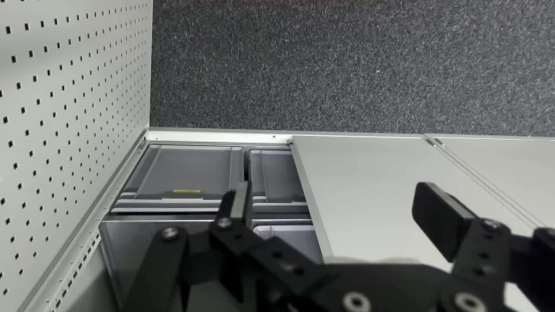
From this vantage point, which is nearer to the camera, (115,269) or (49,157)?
(49,157)

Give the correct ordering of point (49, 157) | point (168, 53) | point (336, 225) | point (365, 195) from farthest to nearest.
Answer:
point (168, 53), point (365, 195), point (336, 225), point (49, 157)

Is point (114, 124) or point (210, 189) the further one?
point (210, 189)

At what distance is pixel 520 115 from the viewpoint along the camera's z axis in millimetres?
1433

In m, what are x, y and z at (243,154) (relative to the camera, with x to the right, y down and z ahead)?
(-0.124, -0.007, 1.240)

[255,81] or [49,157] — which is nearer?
[49,157]

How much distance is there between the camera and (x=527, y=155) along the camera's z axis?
1.315 m

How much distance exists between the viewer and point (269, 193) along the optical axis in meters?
1.021

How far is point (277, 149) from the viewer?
1.302 m

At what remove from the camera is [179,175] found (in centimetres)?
106.1

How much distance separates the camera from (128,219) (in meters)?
0.847

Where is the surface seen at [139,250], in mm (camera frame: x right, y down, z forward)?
(-401, 285, 890)

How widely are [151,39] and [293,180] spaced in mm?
740

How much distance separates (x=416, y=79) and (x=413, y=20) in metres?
0.244

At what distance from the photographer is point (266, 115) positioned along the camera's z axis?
4.288 feet

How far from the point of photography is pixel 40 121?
49.2 centimetres

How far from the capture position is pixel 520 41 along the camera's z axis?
49.42 inches

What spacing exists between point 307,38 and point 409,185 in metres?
0.671

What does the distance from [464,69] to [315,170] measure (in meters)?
0.830

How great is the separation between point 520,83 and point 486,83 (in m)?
0.167

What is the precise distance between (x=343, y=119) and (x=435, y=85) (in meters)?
0.429

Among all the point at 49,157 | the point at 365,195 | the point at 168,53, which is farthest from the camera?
the point at 168,53

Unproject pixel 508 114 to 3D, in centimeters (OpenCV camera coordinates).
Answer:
(113.0, -19.7, 142.4)
